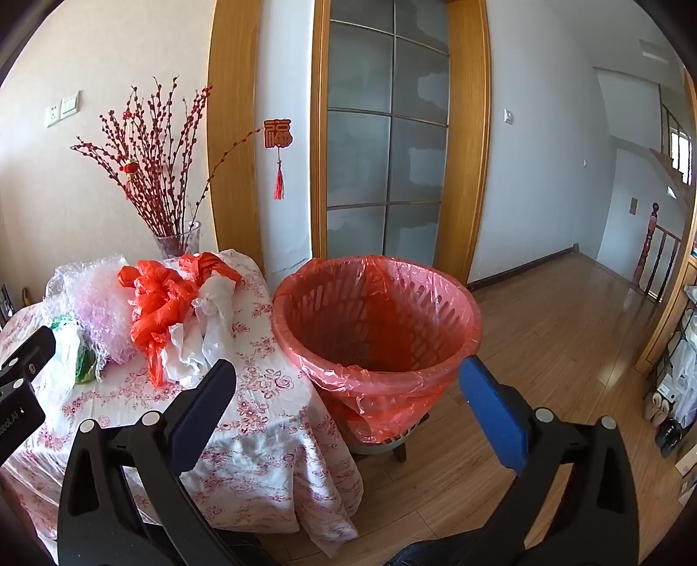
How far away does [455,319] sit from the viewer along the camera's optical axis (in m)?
0.388

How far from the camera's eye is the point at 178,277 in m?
0.281

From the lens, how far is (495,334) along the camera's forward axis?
54.13 inches

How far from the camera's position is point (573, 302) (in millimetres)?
1669

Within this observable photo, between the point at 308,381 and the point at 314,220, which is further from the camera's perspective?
the point at 314,220

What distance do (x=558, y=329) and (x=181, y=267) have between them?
200.5cm

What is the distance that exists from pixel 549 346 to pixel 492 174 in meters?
1.100

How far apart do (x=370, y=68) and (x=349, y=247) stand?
102.5cm

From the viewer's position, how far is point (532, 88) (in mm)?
1199

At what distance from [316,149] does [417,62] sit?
96.6 cm

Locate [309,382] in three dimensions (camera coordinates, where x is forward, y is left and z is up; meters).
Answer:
(0.256, 0.039, -0.099)

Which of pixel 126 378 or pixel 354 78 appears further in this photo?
pixel 354 78

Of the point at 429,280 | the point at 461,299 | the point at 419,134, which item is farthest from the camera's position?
the point at 419,134

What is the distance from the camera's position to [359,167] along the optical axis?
4.324 feet

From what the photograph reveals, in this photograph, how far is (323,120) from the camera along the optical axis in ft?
2.752

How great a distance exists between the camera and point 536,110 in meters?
1.306

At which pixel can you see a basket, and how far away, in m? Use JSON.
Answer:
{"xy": [374, 331], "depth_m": 0.522}

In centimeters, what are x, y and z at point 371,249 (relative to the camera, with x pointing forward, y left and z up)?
(159.1, -14.1, 20.1)
